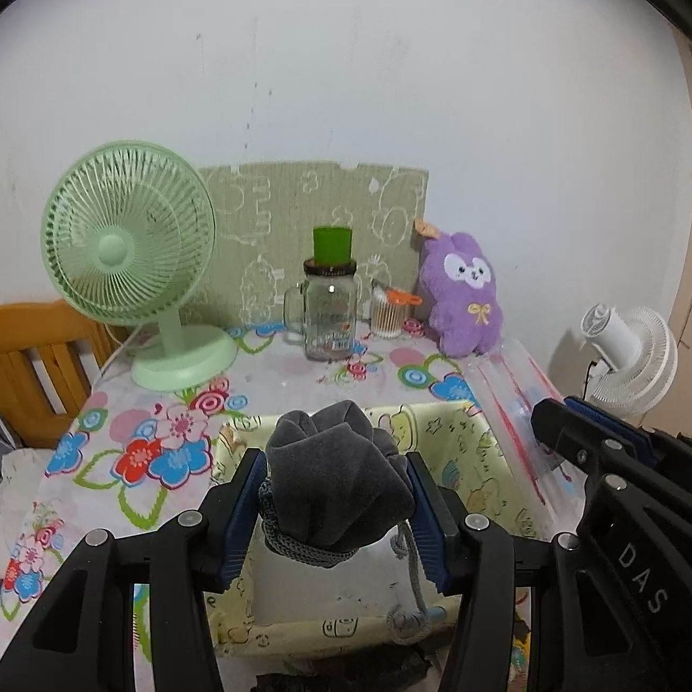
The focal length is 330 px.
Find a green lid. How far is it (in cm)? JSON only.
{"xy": [331, 241], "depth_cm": 39.2}
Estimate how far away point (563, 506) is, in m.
0.110
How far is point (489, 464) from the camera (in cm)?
20.6
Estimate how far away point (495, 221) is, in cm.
52.1
